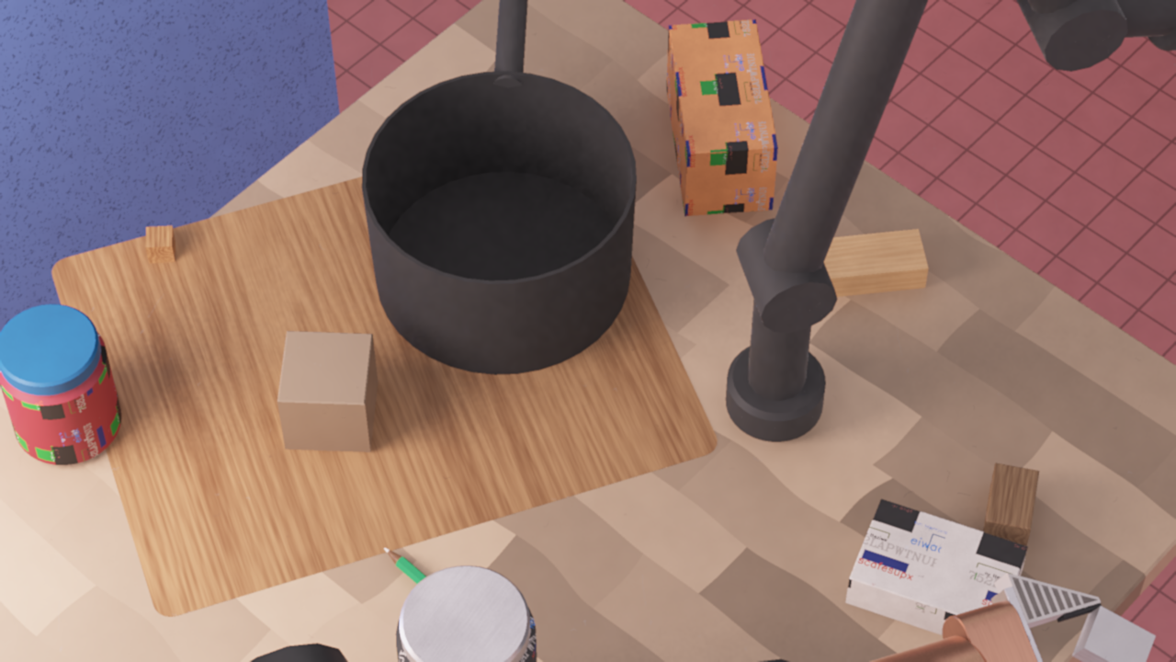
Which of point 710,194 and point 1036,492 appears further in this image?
point 710,194

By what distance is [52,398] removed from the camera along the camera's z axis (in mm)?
1908

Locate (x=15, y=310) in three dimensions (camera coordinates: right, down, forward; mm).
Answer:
(-528, -19, 2525)

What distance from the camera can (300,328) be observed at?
2.048 m

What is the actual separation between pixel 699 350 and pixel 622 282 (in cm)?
7.7

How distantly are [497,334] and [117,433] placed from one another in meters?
0.285

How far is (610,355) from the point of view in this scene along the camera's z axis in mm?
2034

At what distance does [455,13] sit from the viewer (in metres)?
3.261

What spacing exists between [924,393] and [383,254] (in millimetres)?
410

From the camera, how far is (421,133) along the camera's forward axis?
2064 mm

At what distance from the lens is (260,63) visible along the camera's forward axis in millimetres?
2609

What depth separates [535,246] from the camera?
2.089 metres

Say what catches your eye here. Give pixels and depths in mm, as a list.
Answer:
- box (928, 567): 1886 mm
- block (328, 391): 1939 mm

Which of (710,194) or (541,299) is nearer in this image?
(541,299)

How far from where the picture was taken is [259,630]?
1.896 metres

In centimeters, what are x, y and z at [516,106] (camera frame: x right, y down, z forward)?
(-5.4, -17.0, 207.2)

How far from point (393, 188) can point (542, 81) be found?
141mm

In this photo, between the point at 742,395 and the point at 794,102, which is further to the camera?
the point at 794,102
